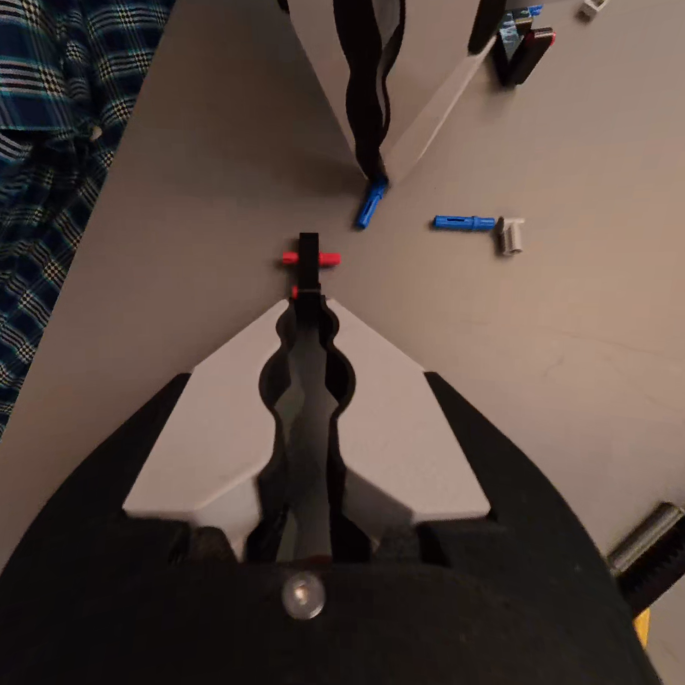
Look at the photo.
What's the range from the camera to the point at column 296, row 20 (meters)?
Approximately 0.113 m

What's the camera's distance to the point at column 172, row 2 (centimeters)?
Approximately 20.3 cm

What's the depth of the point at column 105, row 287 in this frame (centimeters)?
Approximately 15.2 cm

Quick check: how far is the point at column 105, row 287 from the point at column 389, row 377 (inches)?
Approximately 5.2 in

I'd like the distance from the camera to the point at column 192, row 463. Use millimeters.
Approximately 69 mm

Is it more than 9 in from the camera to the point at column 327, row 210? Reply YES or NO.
NO

